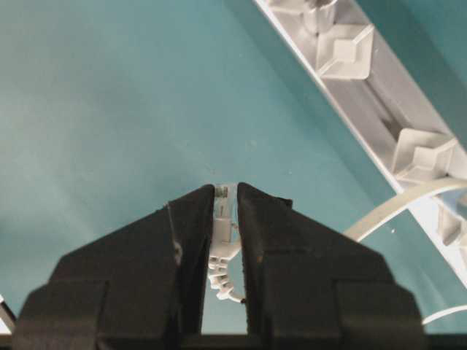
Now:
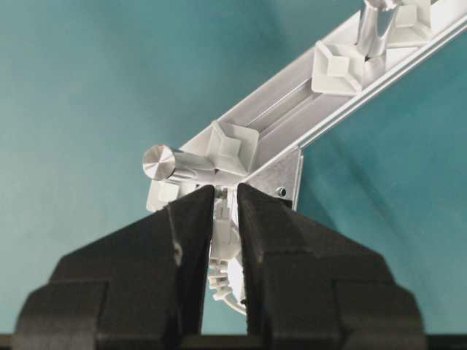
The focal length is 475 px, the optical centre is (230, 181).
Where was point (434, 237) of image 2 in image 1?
out of view
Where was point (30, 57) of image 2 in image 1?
out of view
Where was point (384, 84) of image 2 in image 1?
out of view
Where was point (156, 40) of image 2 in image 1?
out of view
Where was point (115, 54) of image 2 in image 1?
out of view
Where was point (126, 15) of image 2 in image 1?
out of view
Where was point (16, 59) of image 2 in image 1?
out of view
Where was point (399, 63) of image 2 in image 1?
out of view
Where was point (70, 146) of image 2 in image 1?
out of view
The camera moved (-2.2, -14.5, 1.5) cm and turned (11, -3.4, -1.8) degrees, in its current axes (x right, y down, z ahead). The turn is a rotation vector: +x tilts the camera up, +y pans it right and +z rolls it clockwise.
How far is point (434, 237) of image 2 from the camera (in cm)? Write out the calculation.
Match in image 1: out of view, so can't triangulate
Depth by eye ≈ 20.7 cm
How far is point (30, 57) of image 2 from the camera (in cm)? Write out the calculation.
Match in image 1: out of view, so can't triangulate
Depth by eye ≈ 25.7 cm
